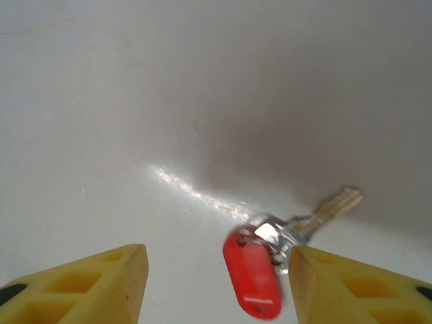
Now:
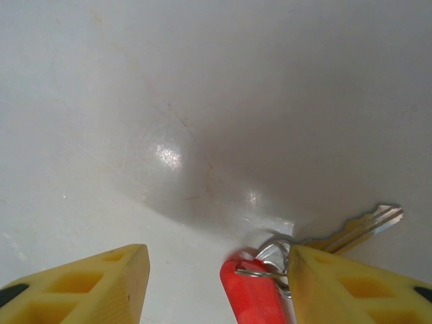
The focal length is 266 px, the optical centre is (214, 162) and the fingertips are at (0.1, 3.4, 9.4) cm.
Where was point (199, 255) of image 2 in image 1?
[204, 237]
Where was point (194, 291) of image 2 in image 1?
[199, 271]
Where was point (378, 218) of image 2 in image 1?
[345, 199]
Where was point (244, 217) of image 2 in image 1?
[242, 202]
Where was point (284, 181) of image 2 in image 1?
[274, 171]
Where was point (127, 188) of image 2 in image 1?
[142, 182]
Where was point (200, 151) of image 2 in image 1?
[205, 148]
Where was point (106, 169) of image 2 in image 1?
[125, 165]
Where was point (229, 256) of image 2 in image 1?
[231, 233]
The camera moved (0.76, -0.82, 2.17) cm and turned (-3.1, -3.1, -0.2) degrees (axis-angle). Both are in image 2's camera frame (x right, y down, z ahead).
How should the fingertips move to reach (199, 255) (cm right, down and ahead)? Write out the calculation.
Match in image 1: (204, 237)
Lens distortion: small
Without the rotation = (204, 237) rotated by (3.1, 3.1, 0.2) degrees = (218, 222)
Disparity in y = 222 - 255 = -33 px
Pixels from centre = 222 - 162 = 60 px
Depth = (focal length * move down - pixels from centre * move ahead) / disparity = (266 * (-0.82) - 60 * 2.17) / (-33) = (-218.12 - 130.2) / (-33) = -348.32 / (-33) = 10.6 cm
Right of the camera = (x - centre x) * depth / focal length = (199 - 214) * 10.6 / 266 = -0.6 cm
Down from the camera = (y - centre y) * depth / focal length = (255 - 162) * 10.6 / 266 = 3.7 cm
From the fingertips = (right, down, depth) - fingertips = (-0.6, 3.7, 10.6) - (0.1, 3.4, 9.4) = (-0.7, 0.3, 1.2) cm
Between the fingers? maybe
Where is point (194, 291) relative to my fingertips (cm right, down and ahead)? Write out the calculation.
Match in image 1: (199, 271)
Lens distortion: small
Without the rotation = (199, 271) rotated by (3.1, 3.1, 0.2) degrees = (213, 254)
Disparity in y = 254 - 291 = -37 px
Pixels from centre = 254 - 162 = 92 px
Depth = (focal length * move down - pixels from centre * move ahead) / disparity = (266 * (-0.82) - 92 * 2.17) / (-37) = (-218.12 - 199.64) / (-37) = -417.76 / (-37) = 11.3 cm
Right of the camera = (x - centre x) * depth / focal length = (194 - 214) * 11.3 / 266 = -0.8 cm
Down from the camera = (y - centre y) * depth / focal length = (291 - 162) * 11.3 / 266 = 5.5 cm
From the fingertips = (right, down, depth) - fingertips = (-0.8, 5.5, 11.3) - (0.1, 3.4, 9.4) = (-0.9, 2.1, 1.9) cm
Between the fingers? no
